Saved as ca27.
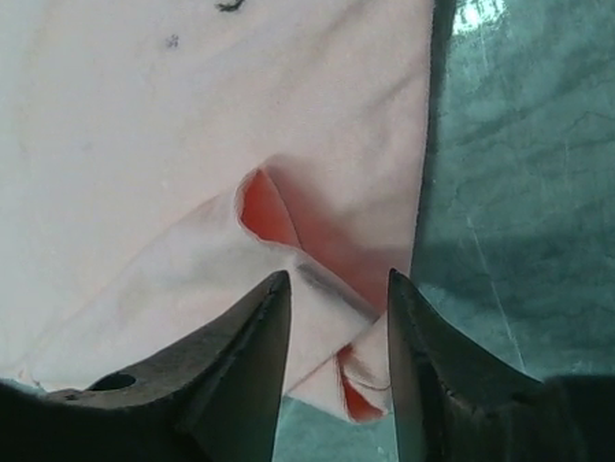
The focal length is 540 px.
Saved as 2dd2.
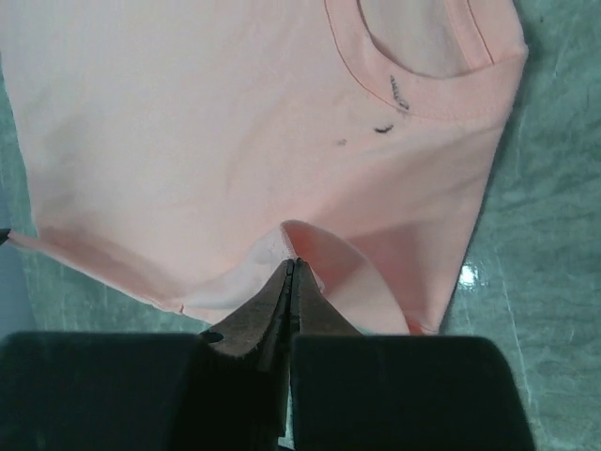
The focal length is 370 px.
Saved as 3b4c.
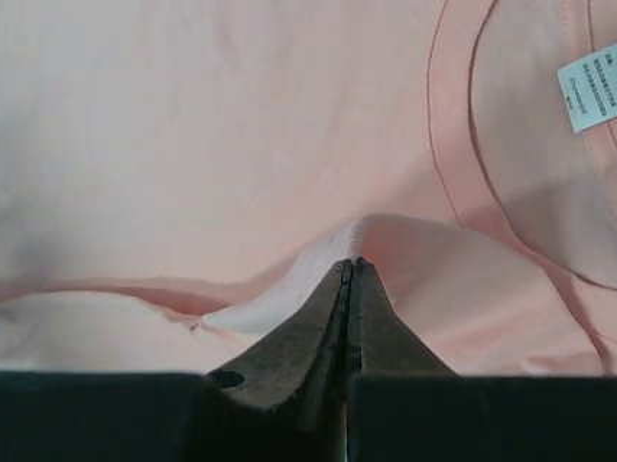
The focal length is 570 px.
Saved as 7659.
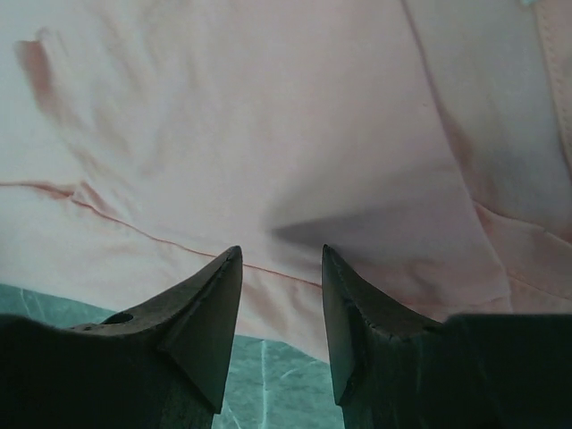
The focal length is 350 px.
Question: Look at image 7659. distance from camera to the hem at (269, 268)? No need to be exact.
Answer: Approx. 18 centimetres.

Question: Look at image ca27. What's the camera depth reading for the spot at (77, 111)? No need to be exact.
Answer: Approx. 22 centimetres.

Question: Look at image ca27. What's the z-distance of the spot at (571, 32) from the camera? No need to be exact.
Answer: Approx. 11 centimetres.

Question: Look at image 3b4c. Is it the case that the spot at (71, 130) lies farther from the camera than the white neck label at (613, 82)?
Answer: Yes.

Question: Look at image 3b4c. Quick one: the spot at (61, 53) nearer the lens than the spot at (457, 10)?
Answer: No.

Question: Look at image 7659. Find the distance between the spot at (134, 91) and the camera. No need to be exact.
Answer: Approx. 17 centimetres.

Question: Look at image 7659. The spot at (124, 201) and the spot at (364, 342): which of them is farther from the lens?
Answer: The spot at (124, 201).

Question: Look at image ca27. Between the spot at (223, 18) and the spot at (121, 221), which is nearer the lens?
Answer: The spot at (223, 18).

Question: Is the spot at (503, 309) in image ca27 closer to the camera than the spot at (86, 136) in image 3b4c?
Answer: Yes.

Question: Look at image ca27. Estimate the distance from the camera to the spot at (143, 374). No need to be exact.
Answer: Approx. 8 centimetres.

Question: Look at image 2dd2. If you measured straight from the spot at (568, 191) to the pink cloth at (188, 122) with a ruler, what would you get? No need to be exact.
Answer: Approx. 29 centimetres.

